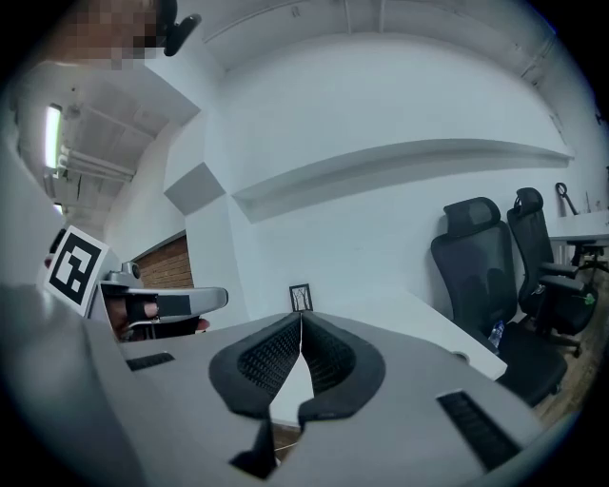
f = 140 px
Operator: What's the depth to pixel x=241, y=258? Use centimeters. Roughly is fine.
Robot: Approximately 70 cm
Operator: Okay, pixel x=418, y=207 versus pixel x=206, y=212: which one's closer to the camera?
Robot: Pixel x=418, y=207
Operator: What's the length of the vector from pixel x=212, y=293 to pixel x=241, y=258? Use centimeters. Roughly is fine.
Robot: Approximately 61 cm
